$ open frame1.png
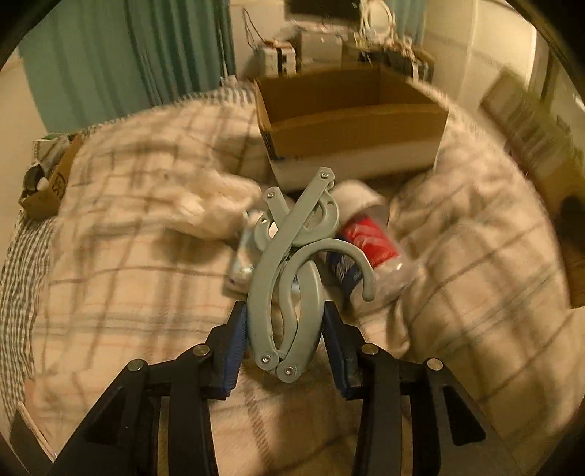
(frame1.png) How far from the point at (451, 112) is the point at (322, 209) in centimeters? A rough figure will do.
Looks like 44 centimeters.

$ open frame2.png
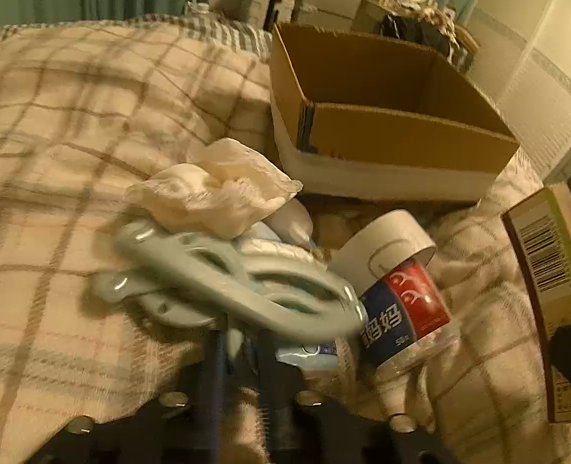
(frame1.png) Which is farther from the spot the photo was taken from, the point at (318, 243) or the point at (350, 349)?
It's the point at (318, 243).

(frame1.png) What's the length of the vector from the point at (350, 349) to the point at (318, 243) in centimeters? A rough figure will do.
Just about 6 centimeters.

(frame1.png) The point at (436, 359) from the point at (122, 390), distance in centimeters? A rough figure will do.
Roughly 12 centimeters.

